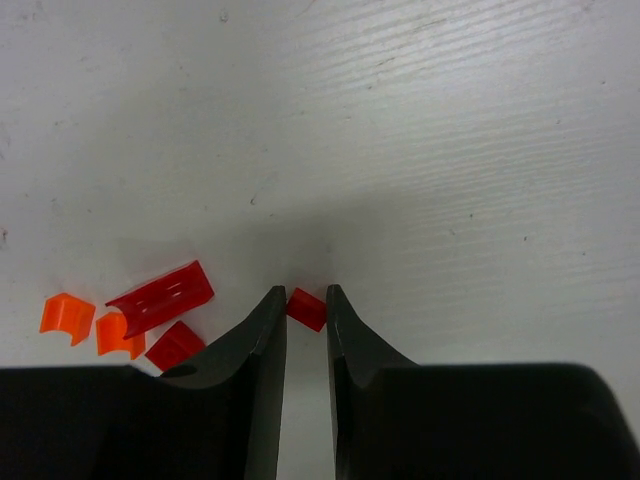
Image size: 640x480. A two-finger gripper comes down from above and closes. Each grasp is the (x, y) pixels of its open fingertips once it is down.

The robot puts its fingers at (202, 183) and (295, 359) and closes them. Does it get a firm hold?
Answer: No

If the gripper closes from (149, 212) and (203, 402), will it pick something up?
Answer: Yes

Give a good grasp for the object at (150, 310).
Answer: [[116, 229], [213, 393]]

